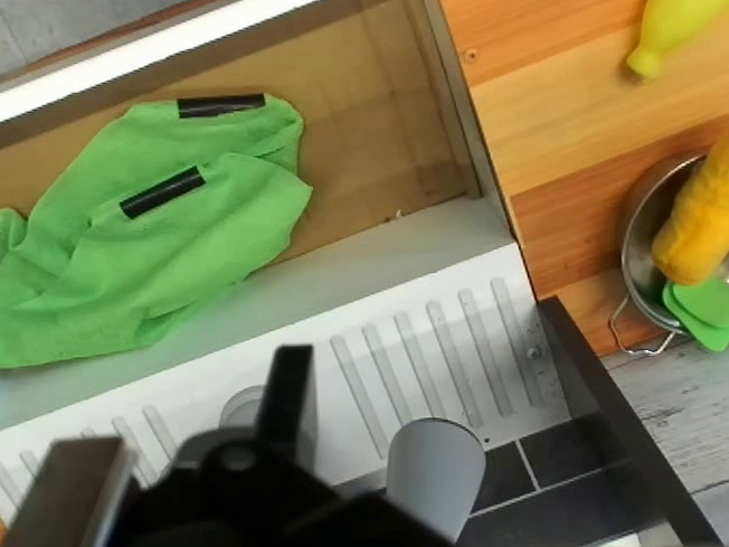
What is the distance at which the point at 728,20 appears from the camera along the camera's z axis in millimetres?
364

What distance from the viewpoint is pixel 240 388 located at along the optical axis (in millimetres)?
454

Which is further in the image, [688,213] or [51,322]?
[51,322]

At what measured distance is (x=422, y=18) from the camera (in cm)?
45.2

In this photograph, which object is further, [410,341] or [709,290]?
[410,341]

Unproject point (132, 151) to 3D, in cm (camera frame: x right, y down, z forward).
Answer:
(-13.2, -7.0, 47.7)

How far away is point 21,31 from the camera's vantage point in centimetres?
92.9

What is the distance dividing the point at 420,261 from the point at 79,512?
13.99 inches

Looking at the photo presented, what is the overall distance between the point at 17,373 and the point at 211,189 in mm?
173

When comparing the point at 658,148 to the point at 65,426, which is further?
the point at 65,426

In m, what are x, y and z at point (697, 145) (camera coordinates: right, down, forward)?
(0.161, -0.062, 0.389)

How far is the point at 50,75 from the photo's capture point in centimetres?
40.1

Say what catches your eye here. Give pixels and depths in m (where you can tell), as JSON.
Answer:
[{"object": "faucet", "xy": [433, 470]}, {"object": "green towel", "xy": [136, 257], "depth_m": 0.490}]

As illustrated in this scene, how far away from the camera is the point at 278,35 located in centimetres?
46.3

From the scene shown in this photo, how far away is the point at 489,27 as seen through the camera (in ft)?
1.204

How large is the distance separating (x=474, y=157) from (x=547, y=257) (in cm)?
8.8

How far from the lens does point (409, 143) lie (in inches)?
19.46

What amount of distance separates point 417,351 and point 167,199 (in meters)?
0.169
